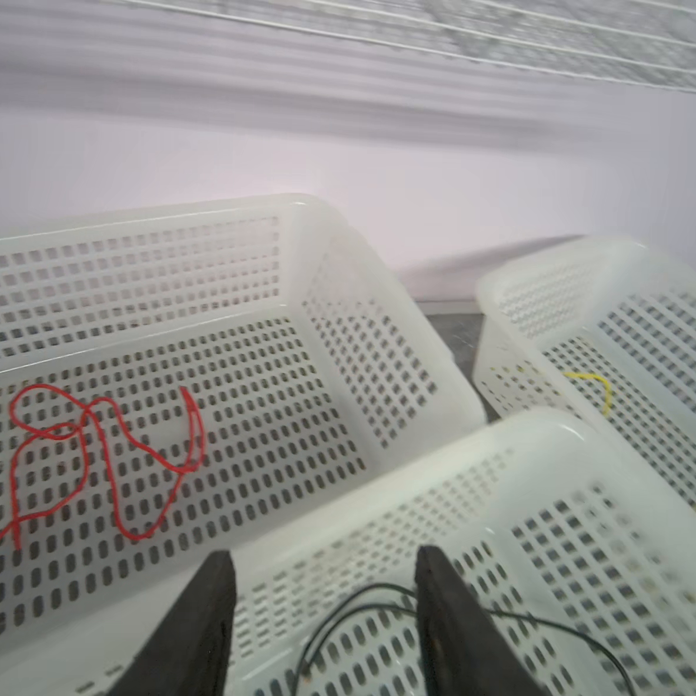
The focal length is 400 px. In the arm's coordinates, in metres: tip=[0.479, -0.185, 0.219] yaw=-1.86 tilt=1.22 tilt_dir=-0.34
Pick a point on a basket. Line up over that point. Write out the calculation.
Basket: at (242, 300)
Spot straight below the gripper: (264, 674)
Offset right in the image ≈ -0.046 m
Offset up in the image ≈ 0.273 m
Image right, in the arm's axes = (cos(yaw), sin(yaw)) = (cos(-1.86), sin(-1.86)) = (-0.285, -0.958)
Image up, in the arm's axes = (-sin(yaw), cos(yaw)) = (0.958, -0.285)
Move = offset right · image right + offset up · image up = -0.046 · (-0.285, -0.958) + 0.273 · (0.958, -0.285) = (0.275, -0.034) m
Goal = tip + move = (0.479, -0.185) + (0.275, -0.034) = (0.754, -0.219) m
Length of the move = √(0.275² + (-0.034)²) = 0.277 m
Lined up before the move (within 0.02 m)? 0.277 ≥ 0.02, so no
